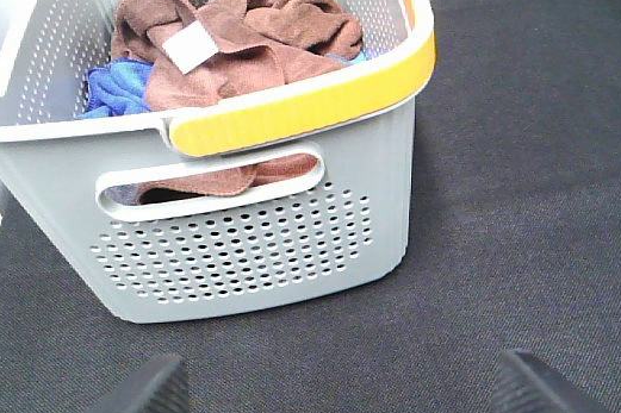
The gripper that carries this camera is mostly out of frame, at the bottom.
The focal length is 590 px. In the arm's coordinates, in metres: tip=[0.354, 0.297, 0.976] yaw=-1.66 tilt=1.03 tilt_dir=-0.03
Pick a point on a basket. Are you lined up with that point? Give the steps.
Basket: pixel (318, 233)
Spot straight below the gripper: below the picture
Error right in the picture ≈ -0.027 m
Error up in the picture ≈ 0.185 m
Picture right, in the arm's axes = (cos(yaw), sin(yaw)) = (cos(-1.66), sin(-1.66)) = (-0.089, -0.996)
Picture up, in the arm's axes = (-sin(yaw), cos(yaw)) = (0.996, -0.089)
Move = error right * picture right + error up * picture up = -0.027 * (-0.089, -0.996) + 0.185 * (0.996, -0.089) = (0.187, 0.010) m
Goal = tip + move = (0.354, 0.297) + (0.187, 0.010) = (0.541, 0.307) m
Length of the move = sqrt(0.187^2 + 0.010^2) = 0.187 m
Lined up (within 0.02 m)? 0.187 >= 0.02, so no
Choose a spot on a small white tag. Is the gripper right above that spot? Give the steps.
Small white tag: pixel (191, 47)
Spot straight below the gripper: below the picture
Error right in the picture ≈ -0.122 m
Error up in the picture ≈ 0.341 m
Picture right, in the arm's axes = (cos(yaw), sin(yaw)) = (cos(-1.66), sin(-1.66)) = (-0.089, -0.996)
Picture up, in the arm's axes = (-sin(yaw), cos(yaw)) = (0.996, -0.089)
Move = error right * picture right + error up * picture up = -0.122 * (-0.089, -0.996) + 0.341 * (0.996, -0.089) = (0.350, 0.091) m
Goal = tip + move = (0.354, 0.297) + (0.350, 0.091) = (0.704, 0.388) m
Length of the move = sqrt(0.350^2 + 0.091^2) = 0.362 m
Lined up (within 0.02 m)? 0.362 >= 0.02, so no
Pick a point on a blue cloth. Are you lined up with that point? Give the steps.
Blue cloth: pixel (117, 85)
Spot straight below the gripper: below the picture
Error right in the picture ≈ -0.195 m
Error up in the picture ≈ 0.351 m
Picture right, in the arm's axes = (cos(yaw), sin(yaw)) = (cos(-1.66), sin(-1.66)) = (-0.089, -0.996)
Picture up, in the arm's axes = (-sin(yaw), cos(yaw)) = (0.996, -0.089)
Move = error right * picture right + error up * picture up = -0.195 * (-0.089, -0.996) + 0.351 * (0.996, -0.089) = (0.367, 0.163) m
Goal = tip + move = (0.354, 0.297) + (0.367, 0.163) = (0.721, 0.460) m
Length of the move = sqrt(0.367^2 + 0.163^2) = 0.402 m
Lined up (within 0.02 m)? 0.402 >= 0.02, so no
